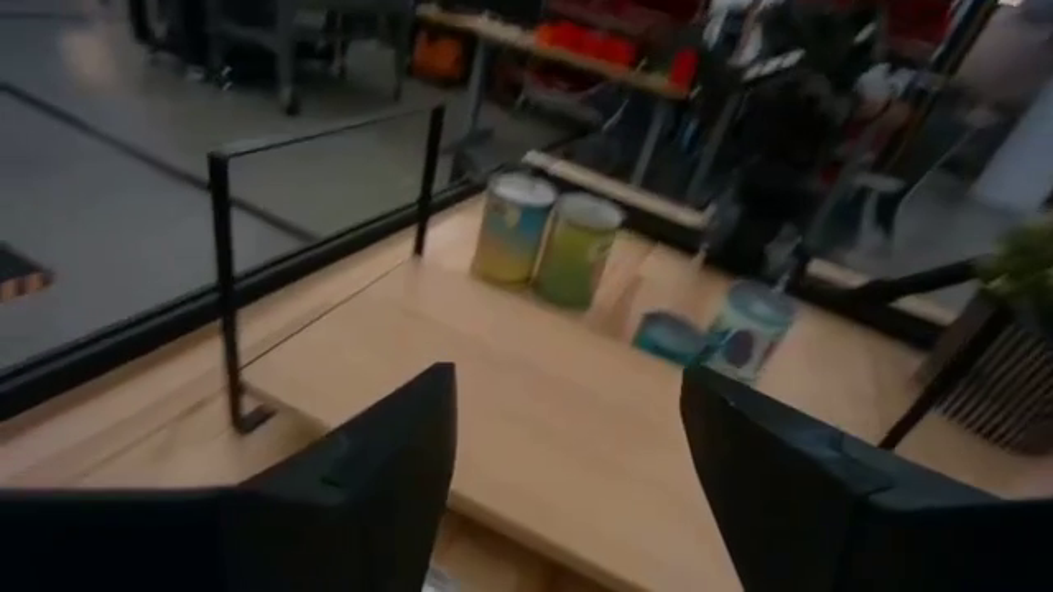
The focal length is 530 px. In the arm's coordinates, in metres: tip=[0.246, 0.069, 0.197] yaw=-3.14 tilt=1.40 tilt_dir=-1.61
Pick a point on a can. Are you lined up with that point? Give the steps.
Can: at (520, 196)
Where the gripper would land, going straight down: below the image
Offset right in the image ≈ 0.003 m
Offset up in the image ≈ 0.406 m
Image right, in the arm's axes = (cos(yaw), sin(yaw)) = (cos(-3.14), sin(-3.14)) = (-1.000, -0.002)
Image up, in the arm's axes = (-sin(yaw), cos(yaw)) = (0.002, -1.000)
Move = offset right * image right + offset up * image up = 0.003 * (-1.000, -0.002) + 0.406 * (0.002, -1.000) = (-0.002, -0.406) m
Target = tip + move = (0.246, 0.069) + (-0.002, -0.406) = (0.244, -0.337) m
Distance to move = sqrt((-0.002)^2 + (-0.406)^2) = 0.406 m
Lined up (within 0.02 m)? 0.406 >= 0.02, so no
